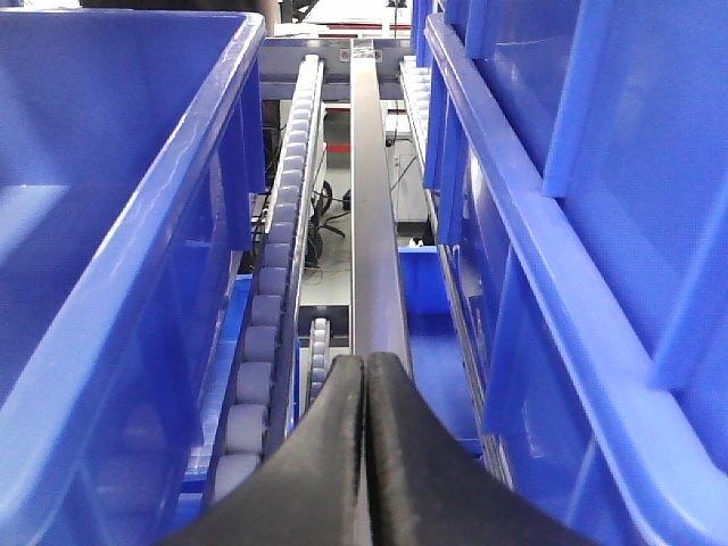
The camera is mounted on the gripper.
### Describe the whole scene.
A dark gripper points forward between large blue plastic bins on the left and right. Between them are a metal rail and tracks lined with pale rollers, with more blue plastic lower down. Some dark cables and a pale floor show in the background.

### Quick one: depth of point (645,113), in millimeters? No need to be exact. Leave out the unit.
168

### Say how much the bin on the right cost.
I can't tell its price from a photo.

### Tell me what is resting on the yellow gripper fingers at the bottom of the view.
The gripper fingers at the bottom are black rather than yellow, and nothing appears to be resting on them.

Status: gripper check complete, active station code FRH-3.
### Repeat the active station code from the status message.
FRH-3

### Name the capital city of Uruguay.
Montevideo

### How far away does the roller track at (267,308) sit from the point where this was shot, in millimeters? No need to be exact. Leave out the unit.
438

